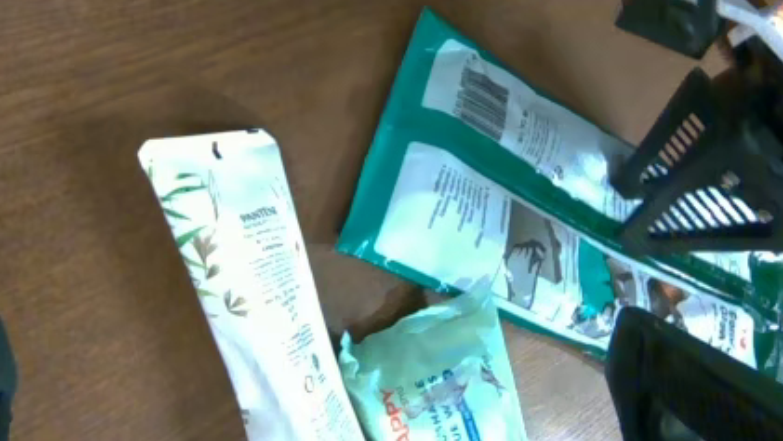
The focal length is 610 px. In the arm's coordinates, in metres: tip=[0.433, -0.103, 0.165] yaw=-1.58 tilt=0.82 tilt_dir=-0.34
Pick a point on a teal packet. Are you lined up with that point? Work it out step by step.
Teal packet: at (426, 371)
Going straight down, the gripper lands at: (174, 330)
Offset right in the picture ≈ 0.101 m
Offset up in the picture ≈ -0.016 m
Picture right, in the arm's axes = (cos(yaw), sin(yaw)) = (cos(-1.58), sin(-1.58)) = (-0.009, -1.000)
Picture up, in the arm's axes = (-sin(yaw), cos(yaw)) = (1.000, -0.009)
Move = offset right × picture right + offset up × picture up = 0.101 × (-0.009, -1.000) + (-0.016) × (1.000, -0.009) = (-0.017, -0.101) m
New position = tip + move = (0.433, -0.103) + (-0.017, -0.101) = (0.416, -0.204) m
Length of the move = √((-0.017)² + (-0.101)²) = 0.102 m
Lined up (within 0.02 m)? 0.102 ≥ 0.02, so no
